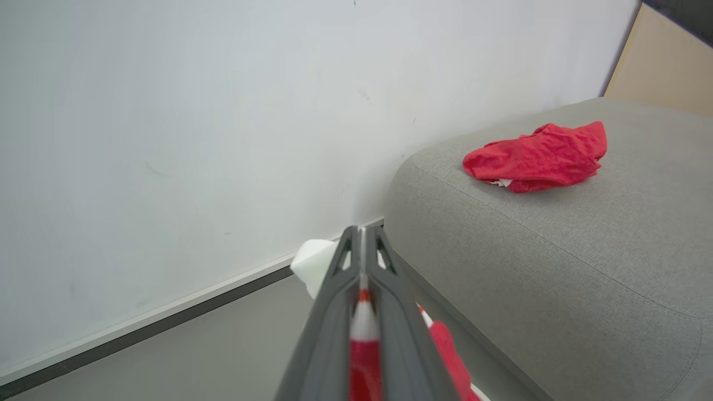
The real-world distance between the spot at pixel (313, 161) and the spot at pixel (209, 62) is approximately 27 cm.
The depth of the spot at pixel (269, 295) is 70 cm.
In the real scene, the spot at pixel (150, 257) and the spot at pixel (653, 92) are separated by 172 cm, point to point.
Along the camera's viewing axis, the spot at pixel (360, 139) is 66 cm out.
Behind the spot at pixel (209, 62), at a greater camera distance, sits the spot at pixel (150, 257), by 10 cm.
